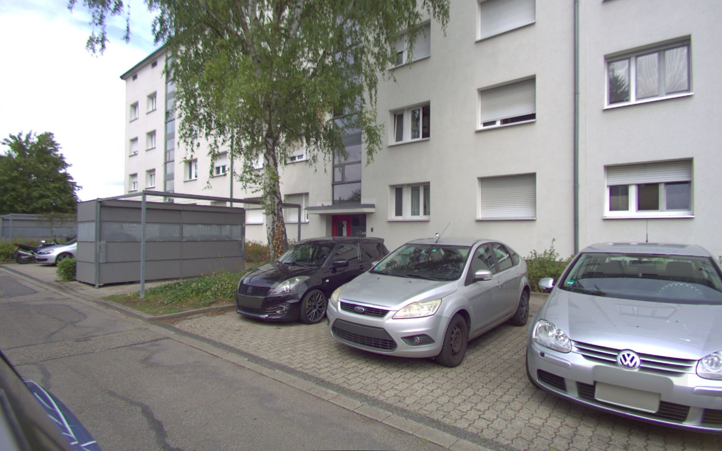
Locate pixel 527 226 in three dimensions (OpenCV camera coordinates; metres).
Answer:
(4.95, 0.07, 10.81)

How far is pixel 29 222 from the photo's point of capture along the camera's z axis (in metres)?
21.0

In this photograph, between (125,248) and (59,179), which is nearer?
(125,248)

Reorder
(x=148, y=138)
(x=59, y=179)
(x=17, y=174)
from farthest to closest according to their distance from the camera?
(x=148, y=138) → (x=59, y=179) → (x=17, y=174)

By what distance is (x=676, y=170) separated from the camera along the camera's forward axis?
29.4 ft

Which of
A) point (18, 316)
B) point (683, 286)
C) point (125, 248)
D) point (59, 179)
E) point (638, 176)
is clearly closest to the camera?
point (683, 286)

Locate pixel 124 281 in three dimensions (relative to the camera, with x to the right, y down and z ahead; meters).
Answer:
(-6.37, 1.55, 10.37)

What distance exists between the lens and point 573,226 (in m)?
10.0

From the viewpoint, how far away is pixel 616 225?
946 centimetres

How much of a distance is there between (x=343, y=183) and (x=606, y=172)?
8963 mm

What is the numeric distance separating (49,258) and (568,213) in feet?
67.2

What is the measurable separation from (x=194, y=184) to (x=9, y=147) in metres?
12.8

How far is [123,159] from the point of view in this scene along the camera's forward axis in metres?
31.1

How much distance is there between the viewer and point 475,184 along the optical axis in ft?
38.8

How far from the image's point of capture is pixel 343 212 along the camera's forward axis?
47.2 feet

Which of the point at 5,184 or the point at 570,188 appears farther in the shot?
the point at 5,184

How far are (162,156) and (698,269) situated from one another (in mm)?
28698

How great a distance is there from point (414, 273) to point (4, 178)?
93.0ft

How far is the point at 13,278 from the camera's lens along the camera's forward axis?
1302 centimetres

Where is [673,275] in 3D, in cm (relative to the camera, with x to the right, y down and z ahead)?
(436, 68, 515)

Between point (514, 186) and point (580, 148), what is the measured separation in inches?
78.6

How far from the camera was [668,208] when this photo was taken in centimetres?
906

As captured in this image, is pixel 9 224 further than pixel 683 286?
Yes
